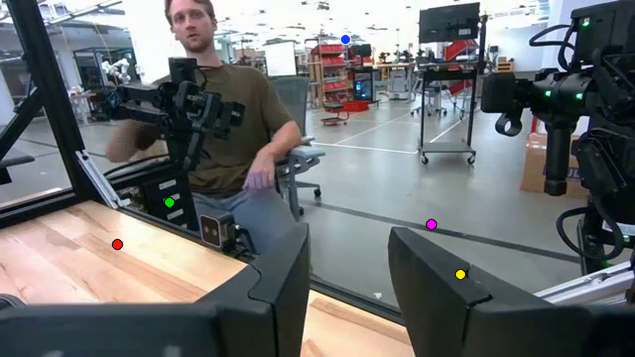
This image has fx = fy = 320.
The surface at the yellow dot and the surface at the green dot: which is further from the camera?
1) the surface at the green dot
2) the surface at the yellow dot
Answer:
1
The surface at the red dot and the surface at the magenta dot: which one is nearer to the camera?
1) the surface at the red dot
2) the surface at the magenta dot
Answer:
1
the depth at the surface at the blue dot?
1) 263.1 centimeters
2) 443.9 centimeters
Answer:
2
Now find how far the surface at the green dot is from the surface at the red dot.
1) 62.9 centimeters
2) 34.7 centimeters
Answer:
2
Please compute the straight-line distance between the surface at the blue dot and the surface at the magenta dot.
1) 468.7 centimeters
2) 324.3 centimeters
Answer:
2
